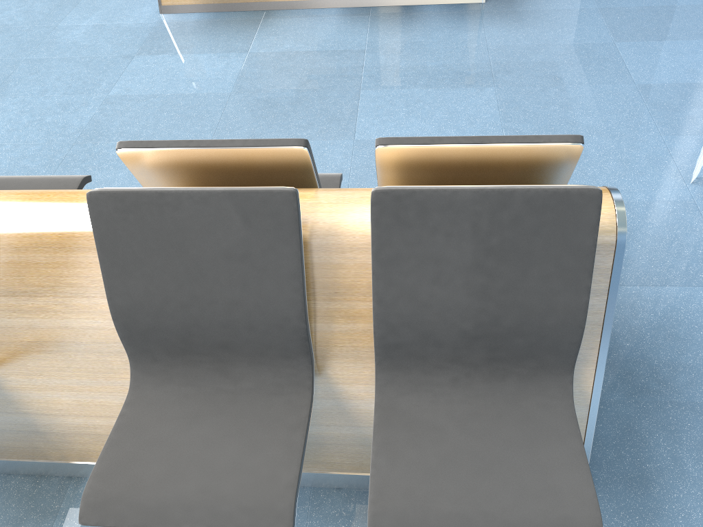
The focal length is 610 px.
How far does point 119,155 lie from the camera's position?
1541 mm

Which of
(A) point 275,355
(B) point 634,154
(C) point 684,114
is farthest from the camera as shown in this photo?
(C) point 684,114

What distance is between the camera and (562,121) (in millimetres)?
3048

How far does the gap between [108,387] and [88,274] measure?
35 centimetres

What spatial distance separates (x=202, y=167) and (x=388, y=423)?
805mm

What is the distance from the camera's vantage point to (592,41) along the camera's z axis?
3625mm

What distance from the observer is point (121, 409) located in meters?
1.73

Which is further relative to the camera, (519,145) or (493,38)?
(493,38)

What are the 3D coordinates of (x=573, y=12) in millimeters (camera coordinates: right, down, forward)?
(1431, -1621, 3923)

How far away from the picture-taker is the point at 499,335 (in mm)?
1444

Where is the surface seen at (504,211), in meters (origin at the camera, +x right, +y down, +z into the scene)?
(0.33, -0.11, 1.31)

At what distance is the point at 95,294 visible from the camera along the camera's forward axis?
5.17 ft

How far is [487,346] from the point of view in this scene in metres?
1.47

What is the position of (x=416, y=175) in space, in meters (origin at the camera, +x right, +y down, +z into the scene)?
(0.17, -0.23, 1.57)

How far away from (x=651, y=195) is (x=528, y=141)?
1.47 meters

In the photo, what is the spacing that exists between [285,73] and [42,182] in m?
1.74

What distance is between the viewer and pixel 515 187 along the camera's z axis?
4.26 ft

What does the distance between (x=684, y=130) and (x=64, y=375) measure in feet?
9.40

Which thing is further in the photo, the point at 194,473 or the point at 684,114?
the point at 684,114

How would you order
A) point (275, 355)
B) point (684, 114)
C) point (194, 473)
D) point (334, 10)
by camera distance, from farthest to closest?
point (334, 10), point (684, 114), point (275, 355), point (194, 473)

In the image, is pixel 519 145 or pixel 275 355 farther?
pixel 275 355

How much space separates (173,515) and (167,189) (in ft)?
2.39

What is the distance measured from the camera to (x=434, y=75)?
3.46 metres
